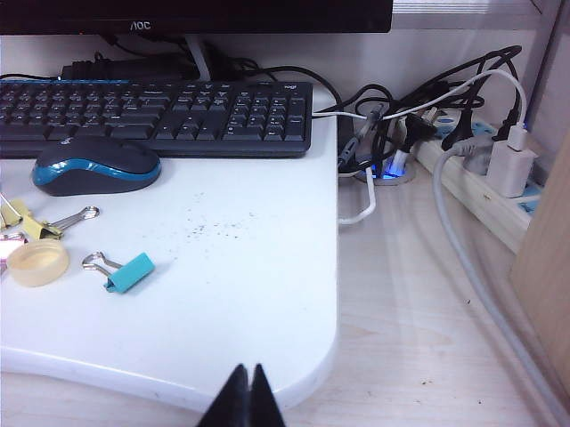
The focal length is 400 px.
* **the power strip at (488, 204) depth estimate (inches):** 14.6
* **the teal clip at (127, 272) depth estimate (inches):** 9.3
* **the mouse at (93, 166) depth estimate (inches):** 12.4
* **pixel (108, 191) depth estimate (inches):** 12.9
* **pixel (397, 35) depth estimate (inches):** 20.8
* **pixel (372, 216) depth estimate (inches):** 15.8
